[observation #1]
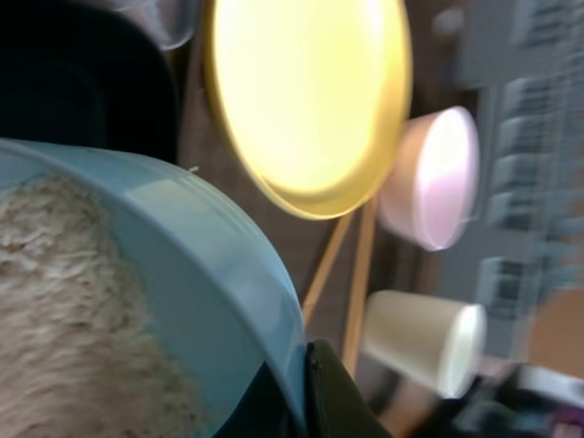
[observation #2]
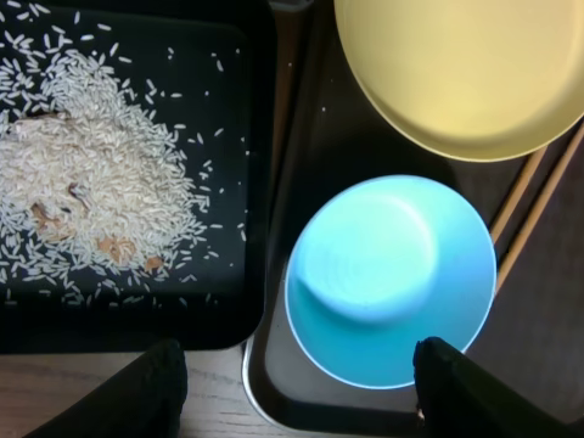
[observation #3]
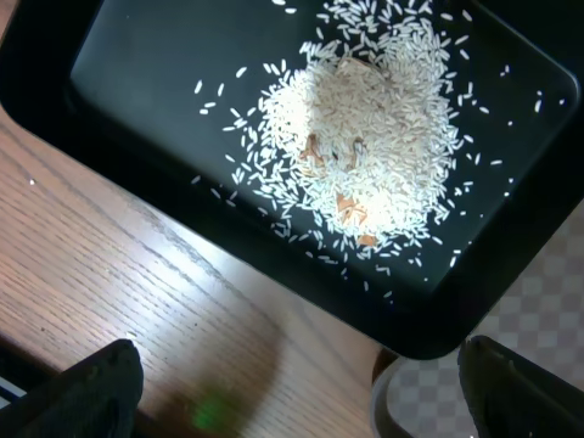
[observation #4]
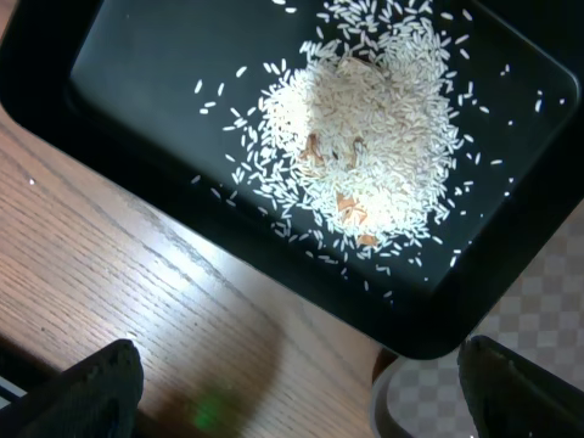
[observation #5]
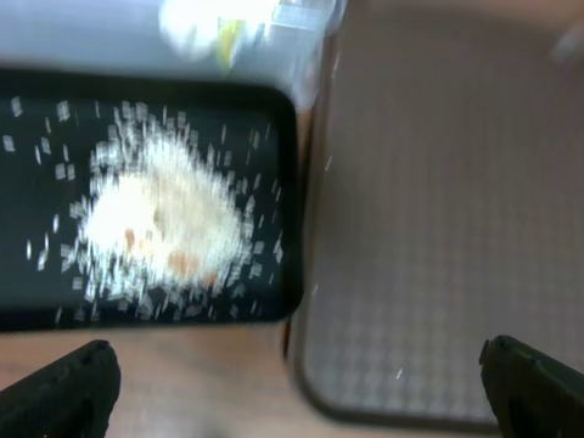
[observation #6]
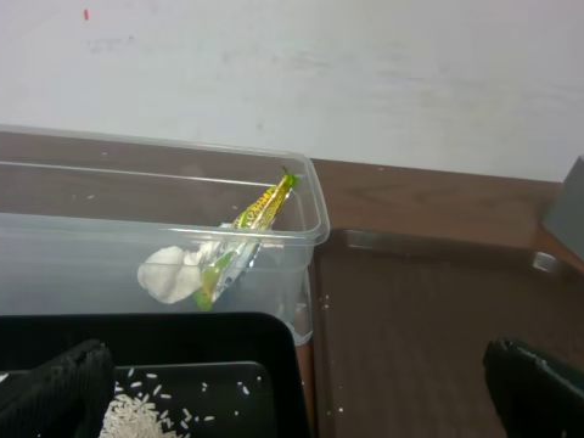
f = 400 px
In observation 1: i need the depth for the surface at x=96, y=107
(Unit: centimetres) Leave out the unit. 16
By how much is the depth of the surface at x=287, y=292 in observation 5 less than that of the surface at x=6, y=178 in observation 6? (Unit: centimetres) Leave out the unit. 5
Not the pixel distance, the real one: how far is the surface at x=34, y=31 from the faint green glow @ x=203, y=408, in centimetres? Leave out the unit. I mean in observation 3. 24
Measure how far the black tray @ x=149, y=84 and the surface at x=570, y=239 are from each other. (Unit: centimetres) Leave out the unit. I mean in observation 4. 26
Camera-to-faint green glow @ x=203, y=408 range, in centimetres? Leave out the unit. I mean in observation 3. 27
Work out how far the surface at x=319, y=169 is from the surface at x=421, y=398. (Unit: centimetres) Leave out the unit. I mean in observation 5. 20
